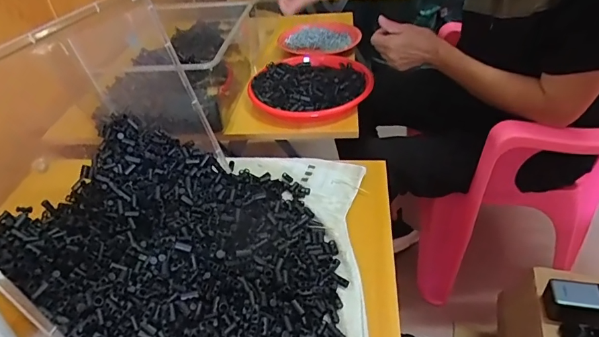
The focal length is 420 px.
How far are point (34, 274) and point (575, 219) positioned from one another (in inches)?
38.95

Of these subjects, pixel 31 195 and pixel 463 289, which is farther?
pixel 463 289

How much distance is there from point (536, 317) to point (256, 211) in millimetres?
586

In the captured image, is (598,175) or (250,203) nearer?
(250,203)

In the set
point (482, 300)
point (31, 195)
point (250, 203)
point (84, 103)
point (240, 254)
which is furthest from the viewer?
point (482, 300)

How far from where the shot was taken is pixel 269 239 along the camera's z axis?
524mm

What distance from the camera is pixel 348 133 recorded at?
73.4 cm

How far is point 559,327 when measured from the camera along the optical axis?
71.0cm

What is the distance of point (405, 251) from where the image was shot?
3.442 feet

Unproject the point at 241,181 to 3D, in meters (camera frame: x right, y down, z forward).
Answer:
(-0.080, 0.018, 0.585)

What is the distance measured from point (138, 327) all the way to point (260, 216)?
0.625ft

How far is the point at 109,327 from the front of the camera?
42.3 centimetres

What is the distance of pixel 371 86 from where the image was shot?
799mm

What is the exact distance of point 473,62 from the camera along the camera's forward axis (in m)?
0.726

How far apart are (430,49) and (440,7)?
3.558ft

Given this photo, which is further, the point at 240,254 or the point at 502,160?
the point at 502,160

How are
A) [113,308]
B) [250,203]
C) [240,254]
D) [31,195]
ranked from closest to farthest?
[113,308]
[240,254]
[250,203]
[31,195]

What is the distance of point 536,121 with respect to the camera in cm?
72.1

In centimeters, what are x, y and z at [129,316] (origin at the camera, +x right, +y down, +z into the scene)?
(-17.4, 15.2, 43.3)

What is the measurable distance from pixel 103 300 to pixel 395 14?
1578mm

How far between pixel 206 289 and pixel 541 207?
0.726m

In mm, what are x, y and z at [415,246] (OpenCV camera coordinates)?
(289, 195, 1052)

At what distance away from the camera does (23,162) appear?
751mm
